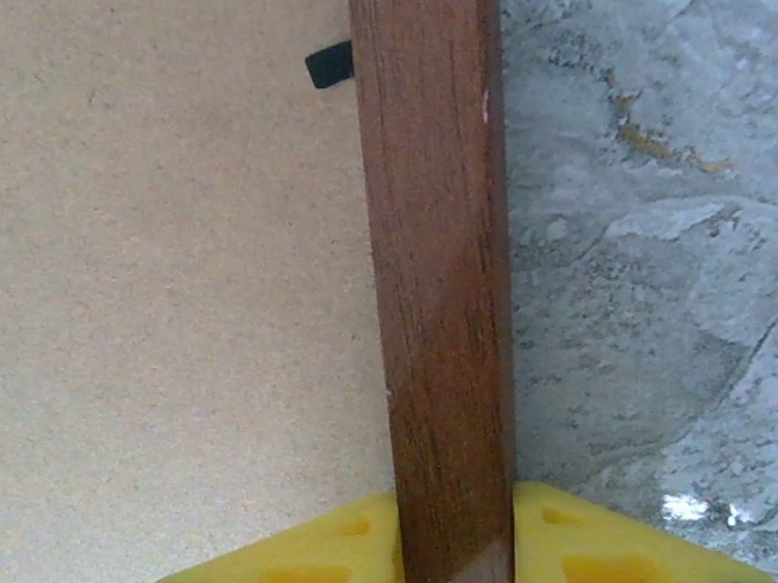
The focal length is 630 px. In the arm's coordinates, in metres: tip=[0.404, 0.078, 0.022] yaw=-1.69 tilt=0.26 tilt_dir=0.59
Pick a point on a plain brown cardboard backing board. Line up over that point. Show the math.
Plain brown cardboard backing board: pixel (159, 397)
Going straight down, the gripper lands at: (456, 519)
Error right in the image ≈ -0.050 m
Error up in the image ≈ 0.014 m
Image right, in the arm's axes = (cos(yaw), sin(yaw)) = (cos(-1.69), sin(-1.69)) = (-0.119, -0.993)
Image up, in the arm's axes = (-sin(yaw), cos(yaw)) = (0.993, -0.119)
Move = error right * image right + error up * image up = -0.050 * (-0.119, -0.993) + 0.014 * (0.993, -0.119) = (0.020, 0.048) m
New position = tip + move = (0.404, 0.078) + (0.020, 0.048) = (0.424, 0.126) m
Length of the move = sqrt(0.020^2 + 0.048^2) = 0.052 m
Lined up already (within 0.02 m)? 0.052 >= 0.02, so no
